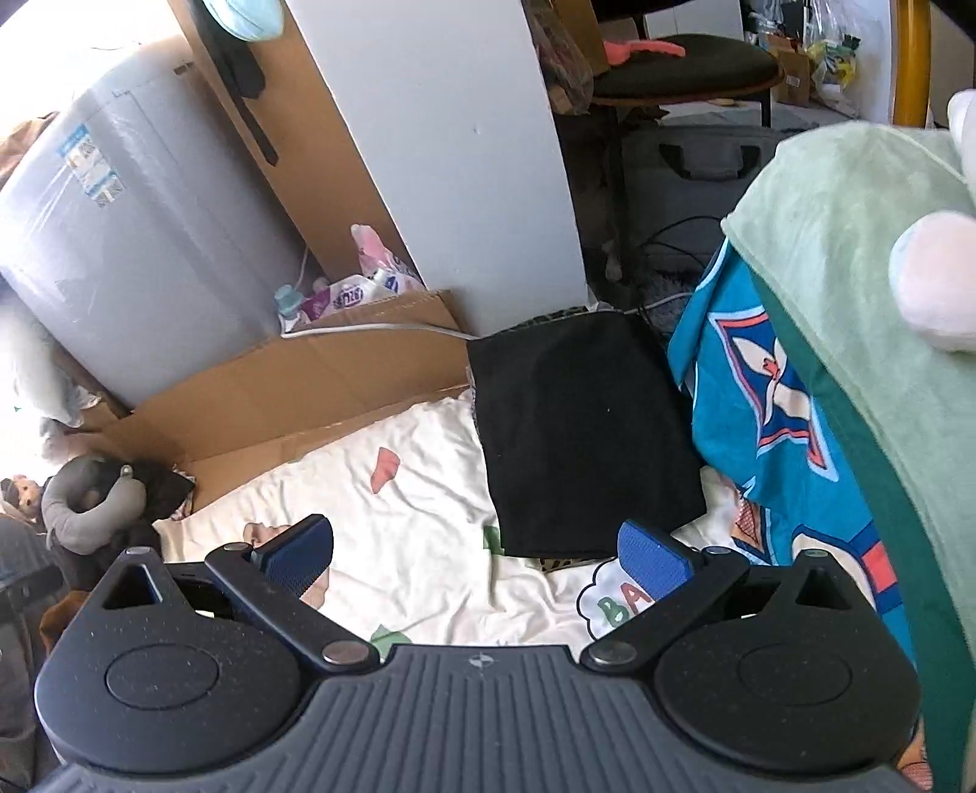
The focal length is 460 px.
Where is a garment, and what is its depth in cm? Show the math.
Position in the image: (581, 416)
Endpoints: (485, 458), (686, 415)
Apparent size = √((686 − 485)² + (458 − 415)²) = 206 px
Actual size ≈ 27.8 cm
Distance = focal length × actual size / apparent size = 460 × 27.8 / 206 = 62.1 cm
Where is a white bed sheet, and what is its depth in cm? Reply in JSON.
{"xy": [415, 571], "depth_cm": 62.4}
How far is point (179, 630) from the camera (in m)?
0.053
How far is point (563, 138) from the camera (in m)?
0.789
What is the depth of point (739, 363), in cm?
43.7
